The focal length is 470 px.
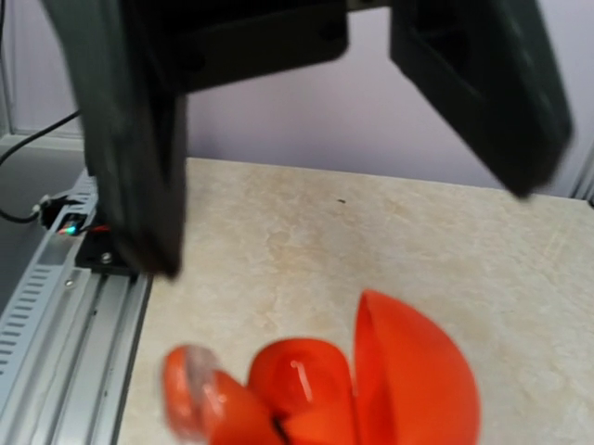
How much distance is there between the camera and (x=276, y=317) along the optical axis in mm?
453

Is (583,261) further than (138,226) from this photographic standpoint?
Yes

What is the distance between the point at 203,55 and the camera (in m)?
0.118

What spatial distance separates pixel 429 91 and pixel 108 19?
0.074 metres

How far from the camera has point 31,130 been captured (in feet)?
2.271

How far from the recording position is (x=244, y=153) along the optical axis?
2.461 ft

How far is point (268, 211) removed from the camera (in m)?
0.606

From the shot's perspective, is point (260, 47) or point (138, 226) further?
point (260, 47)

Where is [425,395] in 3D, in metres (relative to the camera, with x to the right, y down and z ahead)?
(0.020, 0.026, 0.067)

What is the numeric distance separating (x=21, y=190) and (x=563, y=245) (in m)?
0.760

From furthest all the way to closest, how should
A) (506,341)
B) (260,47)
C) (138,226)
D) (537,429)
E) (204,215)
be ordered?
(204,215) → (506,341) → (537,429) → (260,47) → (138,226)

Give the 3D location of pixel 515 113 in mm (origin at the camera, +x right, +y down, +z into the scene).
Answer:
(35, -17, 68)

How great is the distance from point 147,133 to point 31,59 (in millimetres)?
721

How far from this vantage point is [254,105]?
705 millimetres

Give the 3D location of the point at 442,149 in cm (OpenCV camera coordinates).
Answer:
(25.2, -12.3, 77.2)

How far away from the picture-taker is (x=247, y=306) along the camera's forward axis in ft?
1.510

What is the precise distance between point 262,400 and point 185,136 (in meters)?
0.062

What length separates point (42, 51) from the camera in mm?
632

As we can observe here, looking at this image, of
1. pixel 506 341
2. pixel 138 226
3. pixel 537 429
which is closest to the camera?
pixel 138 226

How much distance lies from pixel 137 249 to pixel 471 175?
825mm

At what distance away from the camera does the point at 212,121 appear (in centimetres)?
71.7

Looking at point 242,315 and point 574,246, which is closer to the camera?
point 242,315

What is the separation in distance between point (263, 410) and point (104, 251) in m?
0.441
